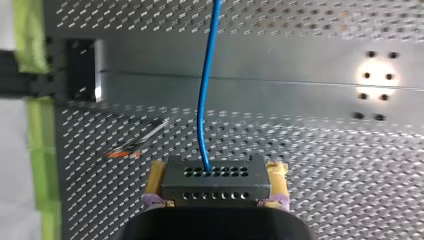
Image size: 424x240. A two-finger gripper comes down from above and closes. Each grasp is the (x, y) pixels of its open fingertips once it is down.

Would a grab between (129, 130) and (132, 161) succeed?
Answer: Yes

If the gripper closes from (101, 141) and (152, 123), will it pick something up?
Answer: No

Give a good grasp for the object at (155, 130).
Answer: [[131, 135], [132, 157]]

